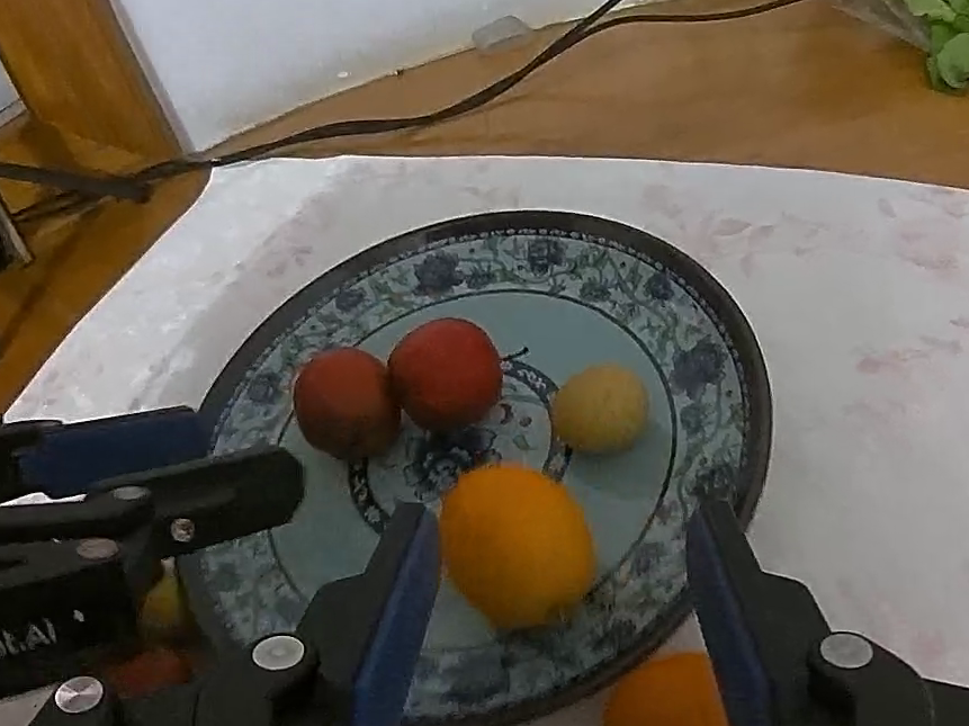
The true width of the small yellow-green fruit at [600, 405] is 2.4 cm.
As for the blue-patterned plate and the orange at [519, 558], the farther away is the blue-patterned plate.
Side to side, the width of the reddish fruit at [443, 365] is about 3.0 cm.
